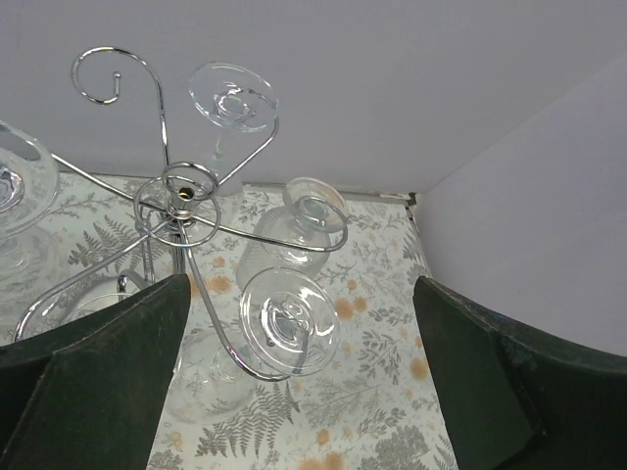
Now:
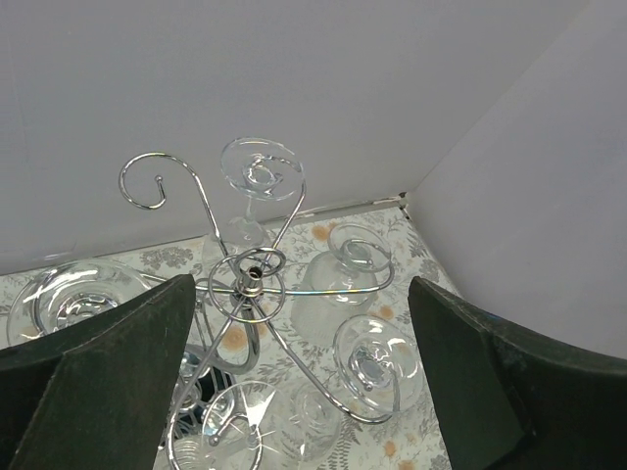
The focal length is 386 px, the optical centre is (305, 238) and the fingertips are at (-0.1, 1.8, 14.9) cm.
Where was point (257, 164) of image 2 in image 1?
[231, 94]
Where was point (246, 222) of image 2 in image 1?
[215, 159]
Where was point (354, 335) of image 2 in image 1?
[269, 283]
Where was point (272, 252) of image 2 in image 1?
[205, 173]
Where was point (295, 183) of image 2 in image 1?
[268, 118]
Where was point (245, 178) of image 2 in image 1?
[215, 104]
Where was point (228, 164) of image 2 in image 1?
[198, 85]
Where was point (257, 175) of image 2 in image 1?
[228, 104]
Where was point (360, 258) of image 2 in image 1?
[314, 216]
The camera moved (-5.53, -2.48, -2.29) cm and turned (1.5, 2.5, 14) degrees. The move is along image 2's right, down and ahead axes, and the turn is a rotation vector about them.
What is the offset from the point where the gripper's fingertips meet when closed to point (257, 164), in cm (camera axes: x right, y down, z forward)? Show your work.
In image 1: (231, 94)
Lens distortion: small
With the camera's turn undone = (231, 94) rotated by (-1.5, -2.5, -14) degrees = (183, 128)
Shift in x = 183 - 257 = -74 px
Pixels from centre = 183 - 305 = -122 px
Depth = (focal length * move right - pixels from centre * move ahead) / shift = (386 * (-5.53) - (-122) * (-2.29)) / (-74) = (-2134.58 - 279.38) / (-74) = -2413.96 / (-74) = 32.6 cm
Right of the camera = (x - centre x) * depth / focal length = (257 - 305) * 32.6 / 386 = -4.1 cm
Down from the camera = (y - centre y) * depth / focal length = (164 - 238) * 32.6 / 386 = -6.2 cm
From the fingertips = (right, down, depth) - fingertips = (-4.1, -6.2, 32.6) - (-0.1, 1.8, 14.9) = (-4.0, -8.0, 17.7) cm
Between the fingers? no
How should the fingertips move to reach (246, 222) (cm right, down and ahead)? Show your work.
In image 1: (215, 159)
Lens distortion: small
With the camera's turn undone = (215, 159) rotated by (-1.5, -2.5, -14) degrees = (182, 195)
Shift in x = 182 - 246 = -64 px
Pixels from centre = 182 - 305 = -123 px
Depth = (focal length * move right - pixels from centre * move ahead) / shift = (386 * (-5.53) - (-123) * (-2.29)) / (-64) = (-2134.58 - 281.67) / (-64) = -2416.25 / (-64) = 37.8 cm
Right of the camera = (x - centre x) * depth / focal length = (246 - 305) * 37.8 / 386 = -5.8 cm
Down from the camera = (y - centre y) * depth / focal length = (222 - 238) * 37.8 / 386 = -1.6 cm
From the fingertips = (right, down, depth) - fingertips = (-5.8, -1.6, 37.8) - (-0.1, 1.8, 14.9) = (-5.7, -3.4, 22.9) cm
Between the fingers? no
